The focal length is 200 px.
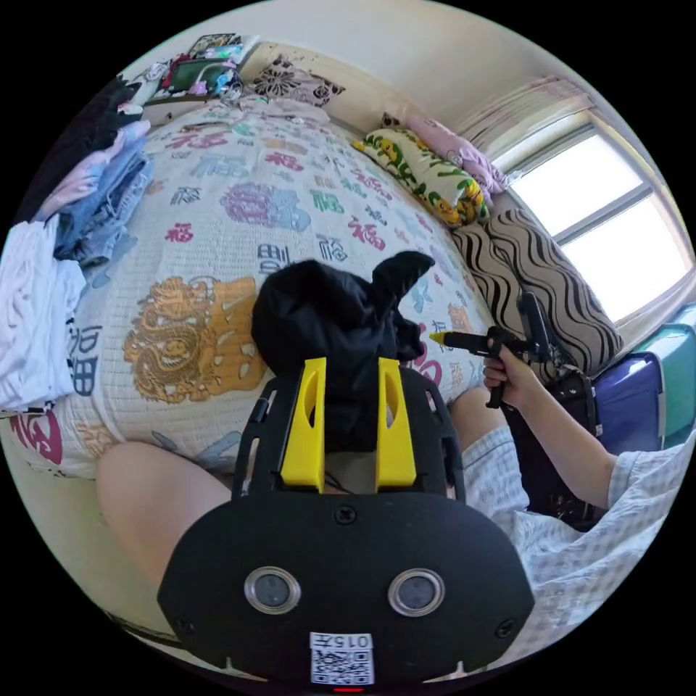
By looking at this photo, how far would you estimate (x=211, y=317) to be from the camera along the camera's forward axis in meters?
0.271

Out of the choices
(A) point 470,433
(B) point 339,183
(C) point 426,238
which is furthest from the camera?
(C) point 426,238

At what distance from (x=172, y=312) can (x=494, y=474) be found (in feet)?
2.319

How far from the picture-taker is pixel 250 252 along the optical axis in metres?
0.343

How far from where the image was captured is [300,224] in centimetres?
44.1

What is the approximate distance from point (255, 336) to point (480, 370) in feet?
2.502

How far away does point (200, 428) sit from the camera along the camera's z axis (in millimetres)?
226

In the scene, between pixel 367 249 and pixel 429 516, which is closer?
pixel 429 516

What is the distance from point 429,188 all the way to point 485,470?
1623 millimetres

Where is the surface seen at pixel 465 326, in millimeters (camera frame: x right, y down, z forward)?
(470, -120, 761)

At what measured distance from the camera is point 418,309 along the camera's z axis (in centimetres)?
57.7

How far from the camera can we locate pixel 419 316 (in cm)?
56.6

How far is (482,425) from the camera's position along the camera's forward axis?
0.491 meters

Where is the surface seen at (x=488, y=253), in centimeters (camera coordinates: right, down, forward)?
(94.8, -71.2, 112.3)

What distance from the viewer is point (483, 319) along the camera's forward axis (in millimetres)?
964

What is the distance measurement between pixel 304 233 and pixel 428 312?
42.6cm

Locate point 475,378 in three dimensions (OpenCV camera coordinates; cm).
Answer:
(46.6, 8.4, 68.2)

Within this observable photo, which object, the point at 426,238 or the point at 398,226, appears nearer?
the point at 398,226

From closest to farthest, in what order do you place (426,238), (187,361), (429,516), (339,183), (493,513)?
(429,516)
(187,361)
(493,513)
(339,183)
(426,238)

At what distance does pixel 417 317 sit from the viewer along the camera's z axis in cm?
55.9

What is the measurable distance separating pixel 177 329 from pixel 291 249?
0.935ft

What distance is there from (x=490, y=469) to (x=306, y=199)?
87.6cm
